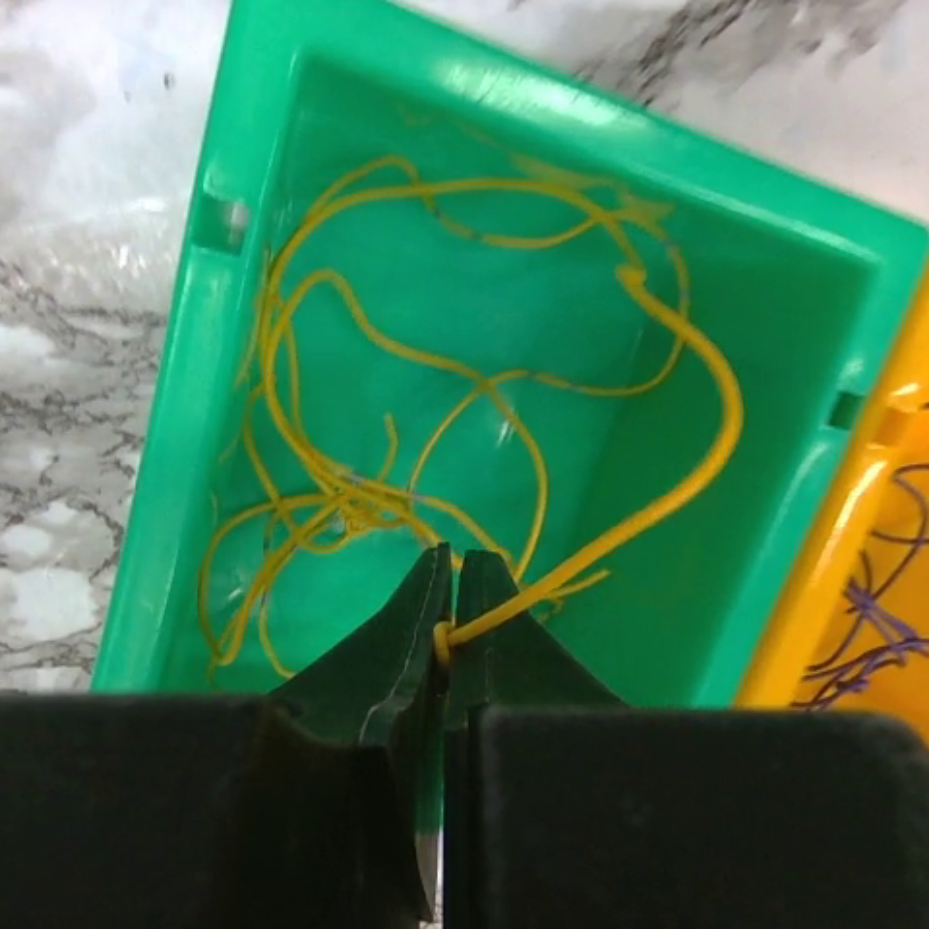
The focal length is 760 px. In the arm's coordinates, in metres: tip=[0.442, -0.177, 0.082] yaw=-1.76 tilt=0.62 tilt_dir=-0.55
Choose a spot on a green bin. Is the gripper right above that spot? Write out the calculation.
Green bin: pixel (192, 428)
Going straight down, the gripper lands at: (418, 478)
Offset right in the image ≈ -0.044 m
Offset up in the image ≈ 0.035 m
Image right, in the arm's axes = (cos(yaw), sin(yaw)) = (cos(-1.76), sin(-1.76)) = (-0.188, -0.982)
Image up, in the arm's axes = (-sin(yaw), cos(yaw)) = (0.982, -0.188)
Move = offset right · image right + offset up · image up = -0.044 · (-0.188, -0.982) + 0.035 · (0.982, -0.188) = (0.043, 0.037) m
Goal = tip + move = (0.442, -0.177) + (0.043, 0.037) = (0.485, -0.140) m
Length of the move = √(0.043² + 0.037²) = 0.057 m
Lined up (within 0.02 m)? 0.057 ≥ 0.02, so no
